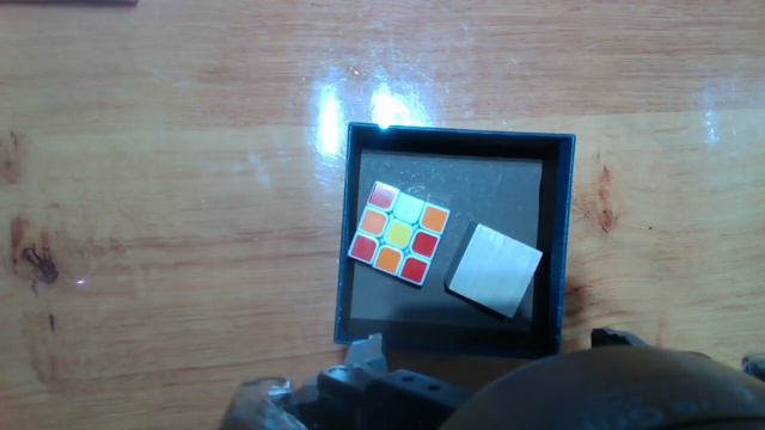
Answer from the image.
The physical width of the multicoloured puzzle cube comes out to 54 millimeters.
